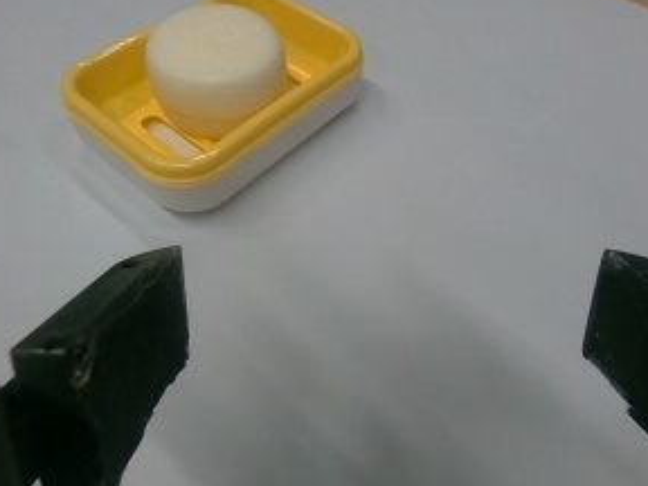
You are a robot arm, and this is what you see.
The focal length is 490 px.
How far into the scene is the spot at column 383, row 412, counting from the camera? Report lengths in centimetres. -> 18.0 centimetres.
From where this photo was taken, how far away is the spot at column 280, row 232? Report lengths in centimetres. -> 22.4 centimetres.
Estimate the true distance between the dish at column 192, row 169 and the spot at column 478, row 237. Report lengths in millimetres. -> 131 millimetres.
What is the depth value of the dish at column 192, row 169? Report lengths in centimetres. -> 19.8 centimetres.
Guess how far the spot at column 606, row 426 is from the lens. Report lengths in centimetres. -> 18.0 centimetres.
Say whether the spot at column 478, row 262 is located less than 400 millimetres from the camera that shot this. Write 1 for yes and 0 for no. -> 1
